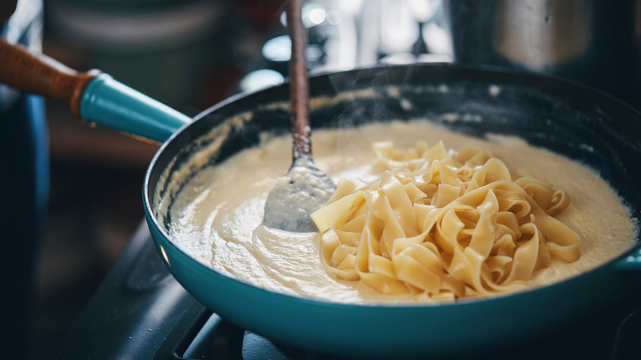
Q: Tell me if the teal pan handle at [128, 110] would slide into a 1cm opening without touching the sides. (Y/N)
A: N
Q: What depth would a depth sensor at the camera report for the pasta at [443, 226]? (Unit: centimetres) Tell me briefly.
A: Along the camera's viewing axis, the pasta at [443, 226] is 49.3cm out.
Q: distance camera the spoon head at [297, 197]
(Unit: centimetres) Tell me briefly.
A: The distance between the lens and the spoon head at [297, 197] is 54.3cm.
